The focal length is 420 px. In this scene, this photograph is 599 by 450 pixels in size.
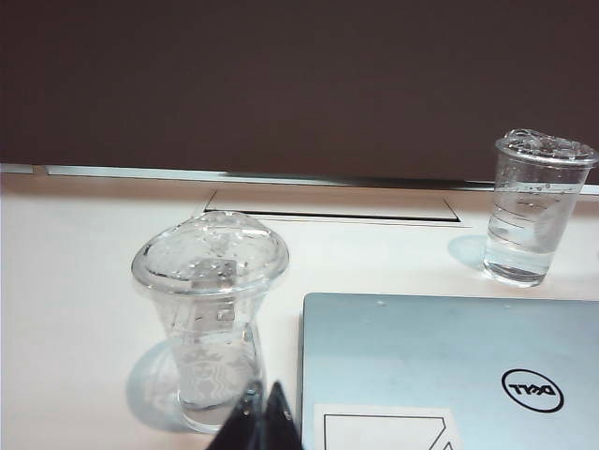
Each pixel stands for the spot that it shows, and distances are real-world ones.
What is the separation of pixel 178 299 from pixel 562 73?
0.672 m

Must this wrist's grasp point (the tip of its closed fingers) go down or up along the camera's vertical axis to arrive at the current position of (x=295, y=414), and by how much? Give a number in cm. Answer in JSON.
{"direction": "down", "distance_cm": 9.5}

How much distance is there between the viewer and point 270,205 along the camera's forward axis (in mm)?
648

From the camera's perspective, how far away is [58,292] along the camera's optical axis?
0.428 metres

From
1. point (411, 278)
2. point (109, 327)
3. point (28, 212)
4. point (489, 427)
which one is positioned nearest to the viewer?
point (489, 427)

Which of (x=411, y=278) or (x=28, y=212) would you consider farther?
(x=28, y=212)

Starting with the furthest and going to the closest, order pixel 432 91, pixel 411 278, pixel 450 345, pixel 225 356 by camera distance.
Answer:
pixel 432 91, pixel 411 278, pixel 450 345, pixel 225 356

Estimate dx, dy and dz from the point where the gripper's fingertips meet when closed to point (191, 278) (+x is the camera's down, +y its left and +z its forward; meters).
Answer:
(-0.009, 0.054, 0.138)

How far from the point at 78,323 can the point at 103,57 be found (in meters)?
0.443

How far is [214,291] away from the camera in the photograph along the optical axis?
226mm

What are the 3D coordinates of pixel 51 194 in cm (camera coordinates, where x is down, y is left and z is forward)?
(-4.9, 39.6, 66.0)

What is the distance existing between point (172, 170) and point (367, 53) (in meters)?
0.371

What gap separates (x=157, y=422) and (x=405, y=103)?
0.561m

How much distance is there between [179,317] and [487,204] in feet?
1.899

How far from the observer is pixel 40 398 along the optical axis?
306mm

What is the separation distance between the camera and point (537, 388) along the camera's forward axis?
0.303 m

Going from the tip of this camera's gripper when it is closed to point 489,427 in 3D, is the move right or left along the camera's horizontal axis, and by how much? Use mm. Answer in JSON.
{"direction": "right", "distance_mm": 125}

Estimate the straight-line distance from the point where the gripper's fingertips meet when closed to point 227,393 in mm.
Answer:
189

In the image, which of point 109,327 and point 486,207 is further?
point 486,207

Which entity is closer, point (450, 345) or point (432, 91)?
point (450, 345)

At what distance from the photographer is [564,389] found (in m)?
0.303

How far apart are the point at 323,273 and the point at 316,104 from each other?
31.5 cm

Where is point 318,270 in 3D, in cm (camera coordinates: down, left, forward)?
(5.0, -1.3, 48.1)

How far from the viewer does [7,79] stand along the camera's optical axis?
665mm

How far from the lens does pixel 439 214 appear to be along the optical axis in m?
0.638

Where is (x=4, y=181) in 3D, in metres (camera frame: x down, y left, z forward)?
(-0.074, 0.501, 0.705)

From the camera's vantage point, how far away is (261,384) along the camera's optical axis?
1.050ft
